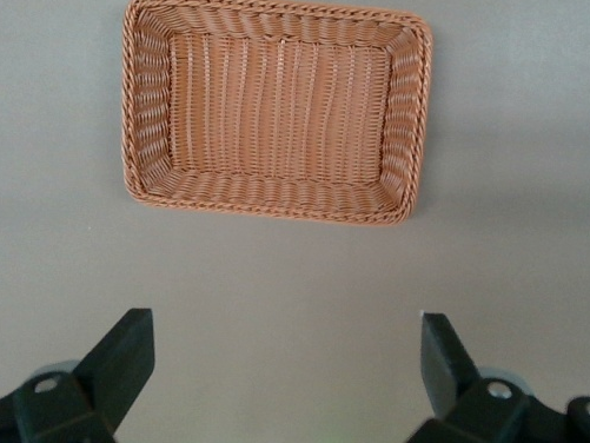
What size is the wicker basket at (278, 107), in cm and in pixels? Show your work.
True size ≈ 34.1 cm
Opposite edges: (123, 94), (425, 121)
Size in the image = sqrt((425 - 123)^2 + (121 - 94)^2) = 303 px
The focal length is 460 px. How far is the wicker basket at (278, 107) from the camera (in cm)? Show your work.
Distance = focal length * true size / size in the image = 460 * 34.1 / 303 = 51.8 cm
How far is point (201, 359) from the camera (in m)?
0.628
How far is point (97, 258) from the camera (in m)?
0.605
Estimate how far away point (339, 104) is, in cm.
57.1
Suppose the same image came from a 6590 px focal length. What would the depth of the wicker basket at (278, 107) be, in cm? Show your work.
Distance = focal length * true size / size in the image = 6590 * 34.1 / 303 = 741.6 cm
